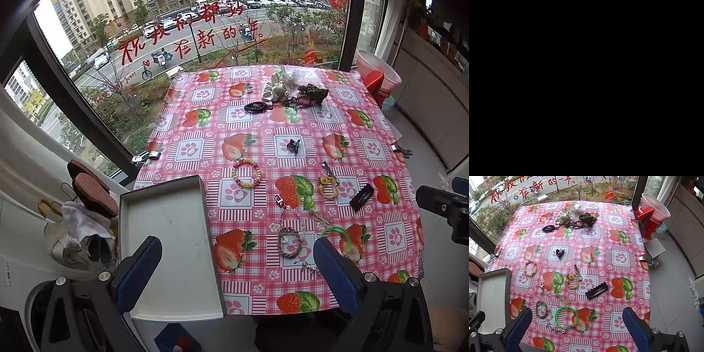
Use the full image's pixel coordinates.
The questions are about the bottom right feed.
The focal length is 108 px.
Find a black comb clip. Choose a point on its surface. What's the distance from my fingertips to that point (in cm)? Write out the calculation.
Where the fingertips would meet: pixel (577, 308), depth ~ 12.9 cm
Black comb clip: pixel (596, 290), depth ~ 36.5 cm
Forward = object depth - fingertip depth = 36.5 - 12.9 = 23.6 cm
Right of the fingertips ~ 6.7 cm
Down from the fingertips ~ 0.4 cm
Straight-line distance = sqrt(forward**2 + right**2 + down**2) = sqrt(23.6**2 + 6.7**2 + 0.4**2) = 24.5 cm
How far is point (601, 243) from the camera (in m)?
0.434
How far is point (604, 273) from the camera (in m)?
0.388
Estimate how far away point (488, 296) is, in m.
0.375
